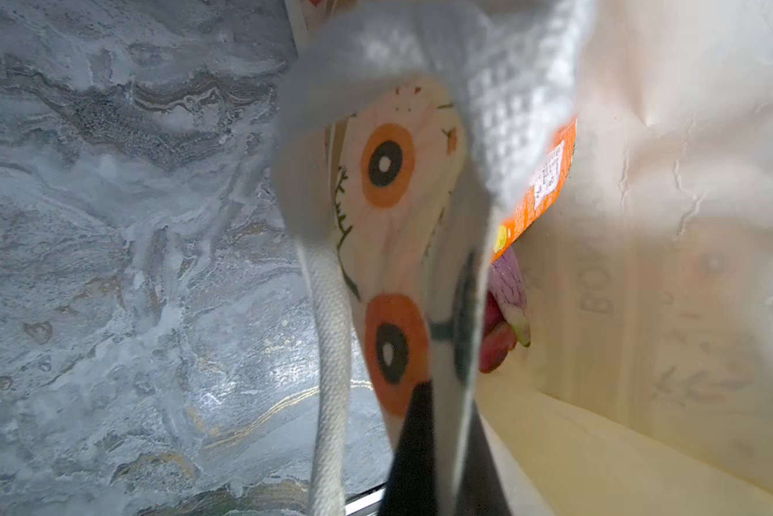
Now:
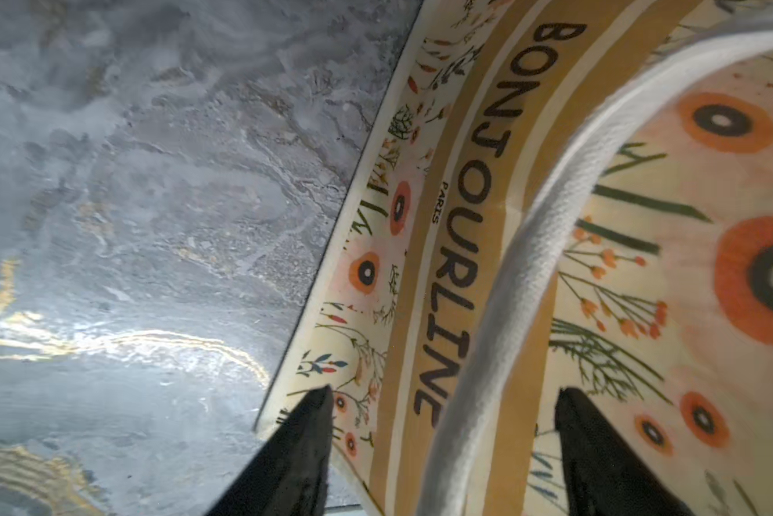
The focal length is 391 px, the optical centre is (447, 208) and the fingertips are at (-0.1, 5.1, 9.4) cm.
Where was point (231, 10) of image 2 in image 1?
[185, 201]
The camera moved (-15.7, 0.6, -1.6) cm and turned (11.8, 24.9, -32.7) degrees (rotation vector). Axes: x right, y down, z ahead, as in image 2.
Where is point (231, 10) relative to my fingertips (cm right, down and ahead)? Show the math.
Match in image 1: (185, 201)
Lens distortion: small
Corrected for the turn = (185, 201) rotated by (-11.8, -24.9, 32.7) degrees = (-108, 19)
Disparity in x = -108 − 231 = -339 px
Pixels from centre = -108 − 447 = -555 px
Depth = (focal length × move right − pixels from centre × move ahead) ÷ disparity = (391 × (-15.7) − (-555) × (-1.6)) ÷ (-339) = (-6138.7 − 888) ÷ (-339) = -7026.7 ÷ (-339) = 20.7 cm
Right of the camera ≈ -11.4 cm
Down from the camera ≈ -9.7 cm
From the fingertips = (right, down, depth) − fingertips = (-11.4, -9.7, 20.7) − (-0.1, 5.1, 9.4) = (-11.3, -14.8, 11.3) cm
Would closing now pinch that exact spot? no
